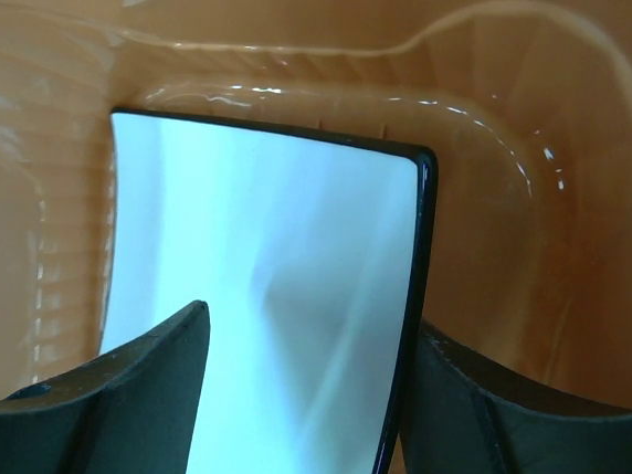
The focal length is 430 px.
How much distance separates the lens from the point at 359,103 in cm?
20.3

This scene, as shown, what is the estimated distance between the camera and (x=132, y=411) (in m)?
0.078

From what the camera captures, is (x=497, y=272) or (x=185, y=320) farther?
(x=497, y=272)

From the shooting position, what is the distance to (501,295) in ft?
0.638

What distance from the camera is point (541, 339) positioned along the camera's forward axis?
0.185m

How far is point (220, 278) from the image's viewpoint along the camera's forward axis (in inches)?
7.23

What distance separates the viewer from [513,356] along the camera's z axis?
0.629 feet

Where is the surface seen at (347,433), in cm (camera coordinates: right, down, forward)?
(1.0, 6.2, 13.4)

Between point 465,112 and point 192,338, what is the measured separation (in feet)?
0.480

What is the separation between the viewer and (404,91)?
193mm

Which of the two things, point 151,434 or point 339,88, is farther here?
point 339,88

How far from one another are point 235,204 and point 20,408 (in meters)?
0.123

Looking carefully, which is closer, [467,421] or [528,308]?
[467,421]

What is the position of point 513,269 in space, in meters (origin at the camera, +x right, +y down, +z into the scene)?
(0.087, 0.014, 0.192)

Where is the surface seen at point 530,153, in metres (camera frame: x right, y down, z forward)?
(0.088, -0.034, 0.180)

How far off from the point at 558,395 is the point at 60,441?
79mm

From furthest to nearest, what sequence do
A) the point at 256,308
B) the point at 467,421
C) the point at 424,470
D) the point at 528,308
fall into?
the point at 528,308
the point at 256,308
the point at 424,470
the point at 467,421

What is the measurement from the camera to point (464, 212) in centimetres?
19.7

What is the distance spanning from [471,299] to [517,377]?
0.118 metres

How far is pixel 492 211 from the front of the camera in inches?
7.59

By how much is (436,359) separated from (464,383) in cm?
1.5

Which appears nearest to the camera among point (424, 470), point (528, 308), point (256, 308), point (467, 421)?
point (467, 421)
